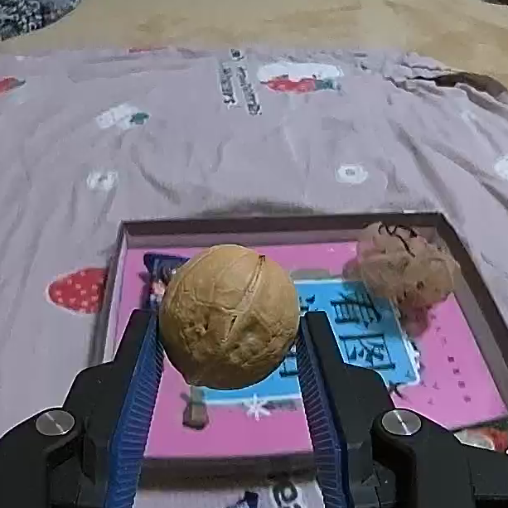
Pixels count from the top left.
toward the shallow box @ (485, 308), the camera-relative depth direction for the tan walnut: farther
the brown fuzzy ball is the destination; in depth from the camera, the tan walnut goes farther
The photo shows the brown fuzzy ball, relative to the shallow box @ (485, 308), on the left.
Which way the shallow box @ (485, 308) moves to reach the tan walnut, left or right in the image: left.
